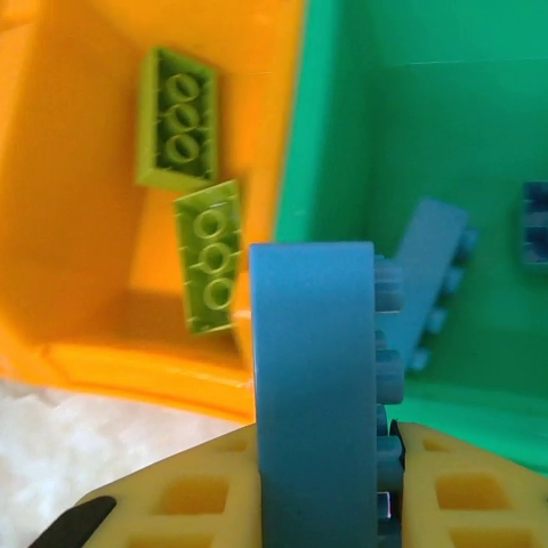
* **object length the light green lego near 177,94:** 7 cm
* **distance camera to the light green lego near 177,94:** 21 cm
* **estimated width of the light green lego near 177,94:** 4 cm
